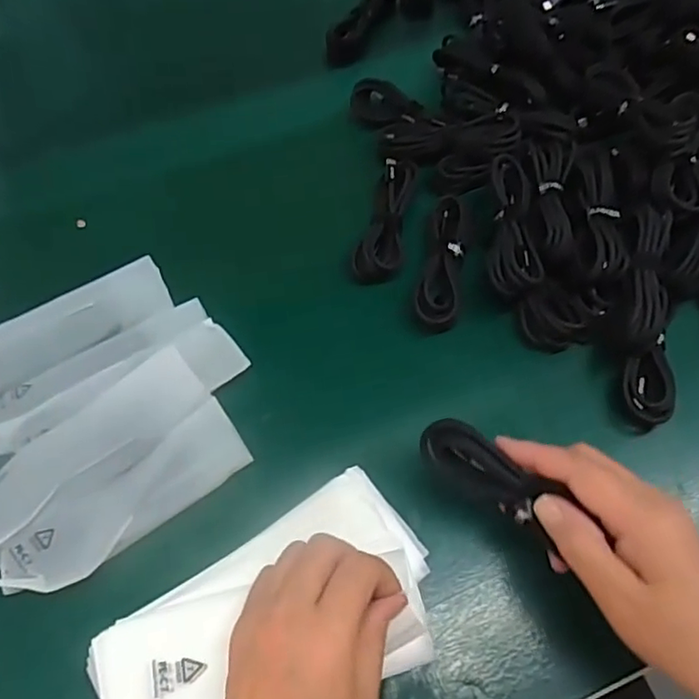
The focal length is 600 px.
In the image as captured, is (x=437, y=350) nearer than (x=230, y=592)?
No

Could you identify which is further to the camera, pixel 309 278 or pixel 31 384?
pixel 309 278

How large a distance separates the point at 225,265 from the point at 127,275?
3.02 inches

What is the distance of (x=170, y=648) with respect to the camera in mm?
324

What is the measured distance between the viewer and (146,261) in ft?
1.433

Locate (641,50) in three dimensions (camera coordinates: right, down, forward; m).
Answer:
(0.246, -0.251, 0.507)

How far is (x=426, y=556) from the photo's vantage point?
356mm

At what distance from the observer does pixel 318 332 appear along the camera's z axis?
47.7cm

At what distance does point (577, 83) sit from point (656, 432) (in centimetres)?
29.3

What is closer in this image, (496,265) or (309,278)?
(496,265)

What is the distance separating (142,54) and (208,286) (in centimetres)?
32.7

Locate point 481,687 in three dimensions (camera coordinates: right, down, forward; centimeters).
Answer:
(7.0, 18.0, 32.1)

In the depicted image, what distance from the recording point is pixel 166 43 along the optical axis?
63.0cm

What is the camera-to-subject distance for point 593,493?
0.291m

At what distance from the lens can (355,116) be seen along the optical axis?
519mm

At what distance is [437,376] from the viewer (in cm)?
45.7

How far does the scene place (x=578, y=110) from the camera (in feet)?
1.638

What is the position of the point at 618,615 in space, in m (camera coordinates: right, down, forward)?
(0.122, 0.120, 0.273)

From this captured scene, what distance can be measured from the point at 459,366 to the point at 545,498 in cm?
16.2

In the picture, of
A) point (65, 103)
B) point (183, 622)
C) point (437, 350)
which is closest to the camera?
point (183, 622)

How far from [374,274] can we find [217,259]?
5.00 inches

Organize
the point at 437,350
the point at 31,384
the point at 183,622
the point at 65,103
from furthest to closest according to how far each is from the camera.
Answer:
1. the point at 65,103
2. the point at 437,350
3. the point at 31,384
4. the point at 183,622

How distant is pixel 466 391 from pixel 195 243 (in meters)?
0.236
